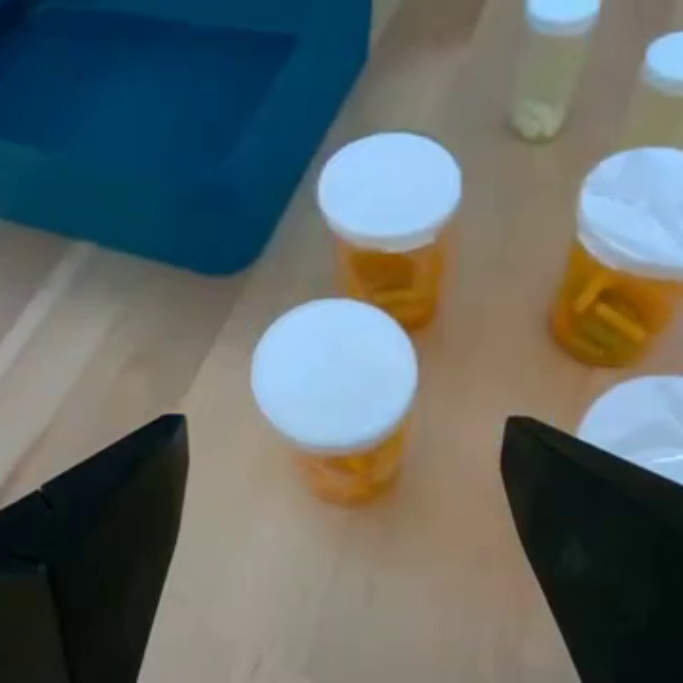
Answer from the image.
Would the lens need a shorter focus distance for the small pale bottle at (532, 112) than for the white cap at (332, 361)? no
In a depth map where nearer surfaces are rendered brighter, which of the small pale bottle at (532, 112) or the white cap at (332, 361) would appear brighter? the white cap
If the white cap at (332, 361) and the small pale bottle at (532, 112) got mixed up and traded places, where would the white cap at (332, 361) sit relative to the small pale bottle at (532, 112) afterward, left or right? right
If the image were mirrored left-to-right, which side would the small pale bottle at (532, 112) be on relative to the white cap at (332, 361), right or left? left
